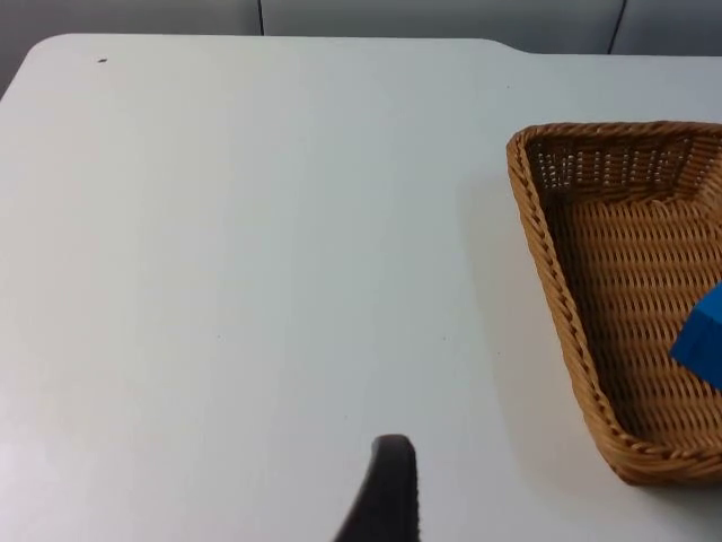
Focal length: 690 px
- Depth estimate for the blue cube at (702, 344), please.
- approximately 442mm
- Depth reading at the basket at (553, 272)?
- approximately 453mm
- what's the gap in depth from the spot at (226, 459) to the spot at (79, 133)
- approximately 216mm
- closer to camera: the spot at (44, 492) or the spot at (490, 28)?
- the spot at (44, 492)
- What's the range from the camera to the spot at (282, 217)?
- approximately 572mm
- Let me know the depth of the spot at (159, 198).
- approximately 584mm
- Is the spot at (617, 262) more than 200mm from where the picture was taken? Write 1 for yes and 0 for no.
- 1
